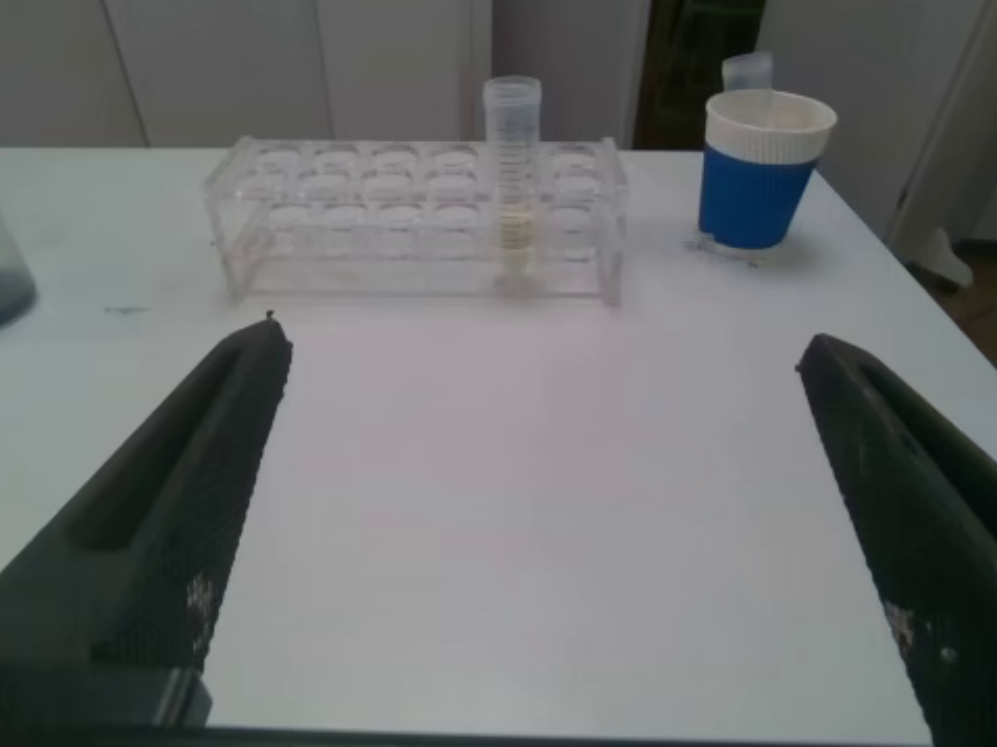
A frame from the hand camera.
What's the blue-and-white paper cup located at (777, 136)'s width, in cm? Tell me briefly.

The blue-and-white paper cup located at (777, 136) is roughly 6.2 cm across.

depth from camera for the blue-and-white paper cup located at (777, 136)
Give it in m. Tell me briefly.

From the lens, the blue-and-white paper cup located at (777, 136) is about 0.395 m away.

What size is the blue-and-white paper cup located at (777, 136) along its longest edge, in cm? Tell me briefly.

Tip to tip, the blue-and-white paper cup located at (777, 136) measures about 10.5 cm.

